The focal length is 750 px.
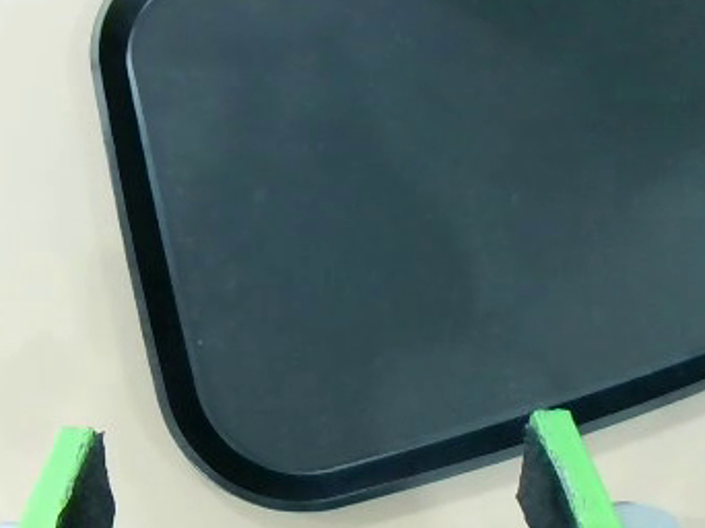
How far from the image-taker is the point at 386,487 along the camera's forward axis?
0.917 ft

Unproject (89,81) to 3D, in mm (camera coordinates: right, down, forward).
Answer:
(-123, -85, 329)

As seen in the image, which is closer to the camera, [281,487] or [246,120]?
[281,487]

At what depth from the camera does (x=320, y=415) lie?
297 millimetres

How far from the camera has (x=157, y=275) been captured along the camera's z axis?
302 mm

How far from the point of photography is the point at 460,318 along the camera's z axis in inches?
12.03

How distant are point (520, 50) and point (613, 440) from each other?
0.587ft

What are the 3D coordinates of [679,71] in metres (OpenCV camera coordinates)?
(0.159, -0.091, 0.330)

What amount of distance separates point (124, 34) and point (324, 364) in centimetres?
17.7

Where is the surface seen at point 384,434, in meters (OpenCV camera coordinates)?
(0.013, 0.069, 0.296)

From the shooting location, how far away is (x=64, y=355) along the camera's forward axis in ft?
1.00

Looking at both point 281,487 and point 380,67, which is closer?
point 281,487

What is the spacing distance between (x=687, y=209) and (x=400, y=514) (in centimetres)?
18.4

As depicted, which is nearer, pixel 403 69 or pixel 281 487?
pixel 281 487

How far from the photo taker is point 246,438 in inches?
11.63

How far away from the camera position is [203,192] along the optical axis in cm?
31.4

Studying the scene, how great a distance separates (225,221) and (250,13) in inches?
3.96

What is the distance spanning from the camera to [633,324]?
306 mm

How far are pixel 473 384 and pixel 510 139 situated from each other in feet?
0.35

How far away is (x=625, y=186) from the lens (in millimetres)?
318

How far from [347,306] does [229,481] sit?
0.09 m
